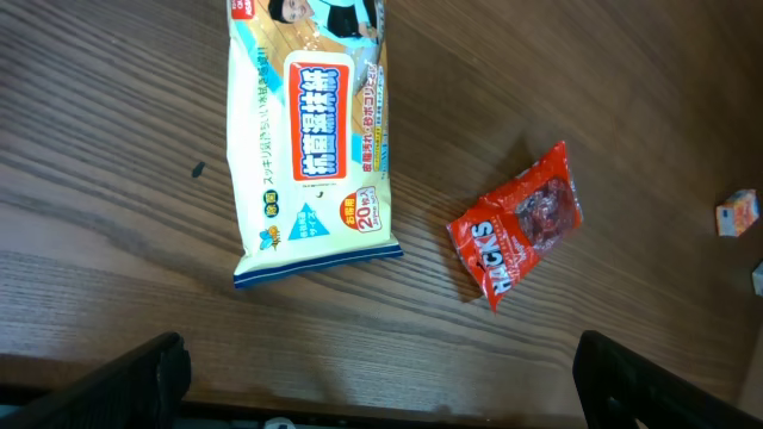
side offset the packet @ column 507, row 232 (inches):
4.8 right
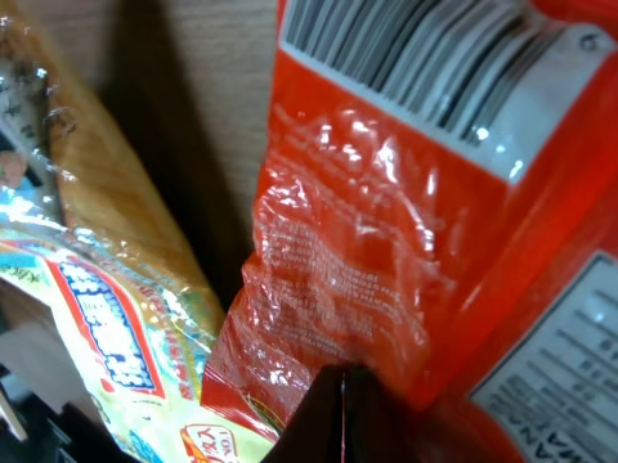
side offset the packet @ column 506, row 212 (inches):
1.0 right
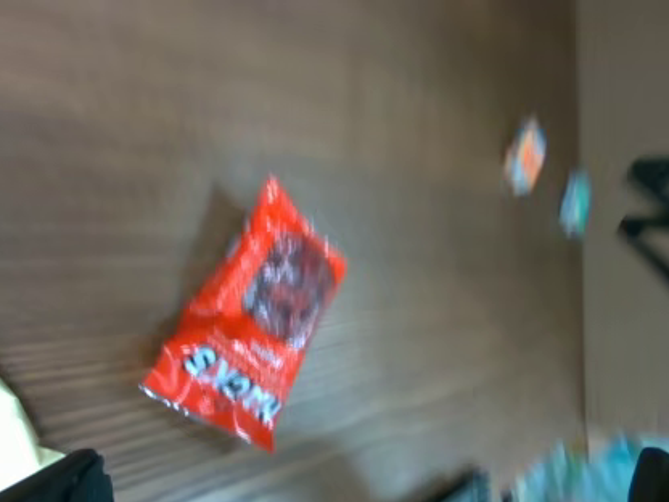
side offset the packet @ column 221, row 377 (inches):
3.8 left
